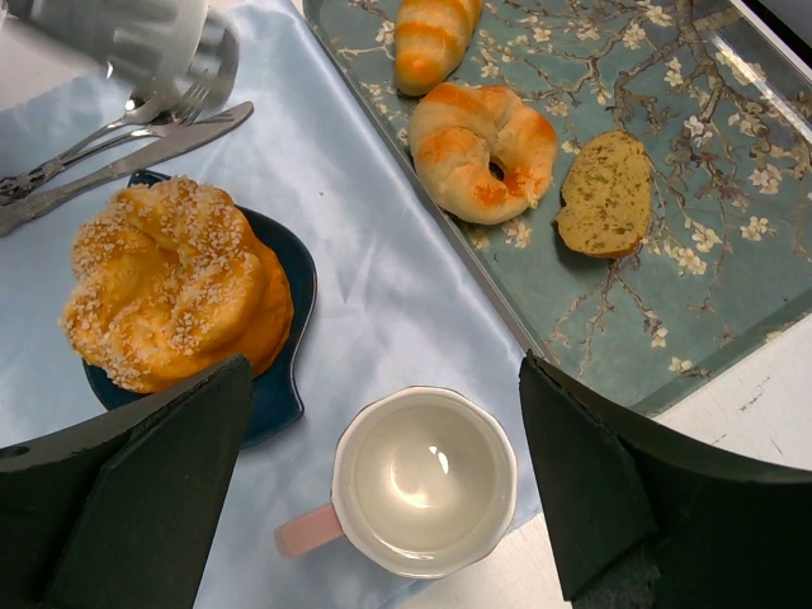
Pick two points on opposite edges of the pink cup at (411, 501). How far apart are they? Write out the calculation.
Physical span ≈ 8.0 cm
Endpoints: (336, 450), (486, 553)
Apparent span = √((486 − 336)² + (553 − 450)²) = 182 px
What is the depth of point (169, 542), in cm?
9.5
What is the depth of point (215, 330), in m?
0.263
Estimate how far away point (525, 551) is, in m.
0.311
